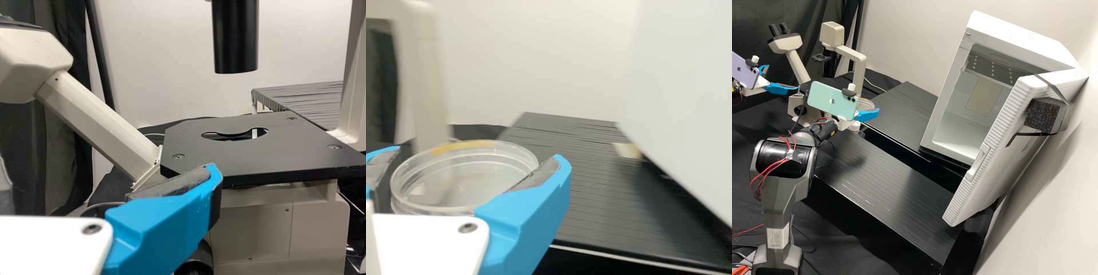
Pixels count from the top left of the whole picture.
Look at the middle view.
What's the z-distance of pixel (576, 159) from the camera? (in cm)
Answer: 48.6 cm.
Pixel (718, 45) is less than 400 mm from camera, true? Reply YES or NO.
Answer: YES.
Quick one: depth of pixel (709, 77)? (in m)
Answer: 0.314 m.
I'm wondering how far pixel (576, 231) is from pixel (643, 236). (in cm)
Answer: 7.7 cm.
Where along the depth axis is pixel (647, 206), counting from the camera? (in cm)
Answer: 35.5 cm.
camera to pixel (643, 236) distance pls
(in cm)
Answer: 29.8 cm.
